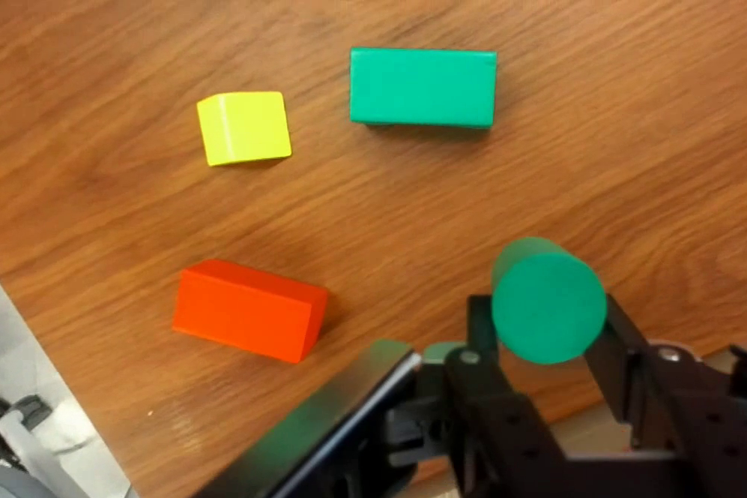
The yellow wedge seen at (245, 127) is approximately 3.9 centimetres in width.
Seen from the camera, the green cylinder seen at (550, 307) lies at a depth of 14.8 centimetres.
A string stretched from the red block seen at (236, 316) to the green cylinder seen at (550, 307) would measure 15.5 centimetres.
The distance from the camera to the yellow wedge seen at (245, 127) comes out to 24.3 centimetres.
